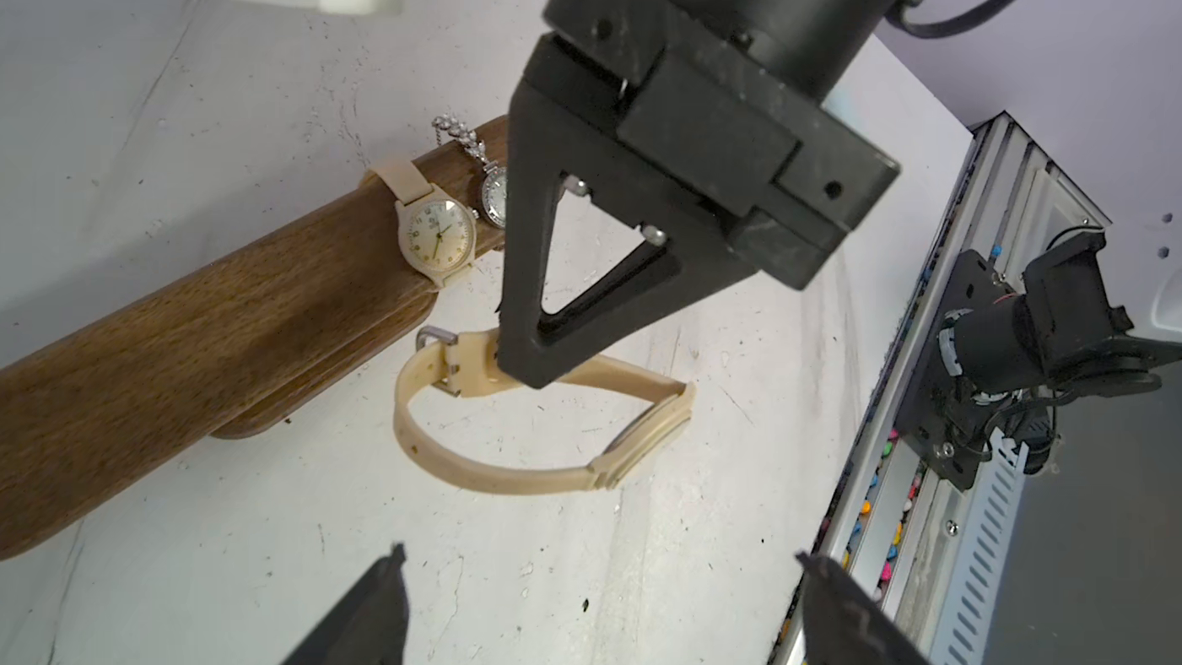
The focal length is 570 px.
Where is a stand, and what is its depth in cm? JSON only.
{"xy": [123, 365], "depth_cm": 18.7}
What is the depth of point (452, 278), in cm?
24.8
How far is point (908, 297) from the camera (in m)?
0.474
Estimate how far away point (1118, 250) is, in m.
0.325
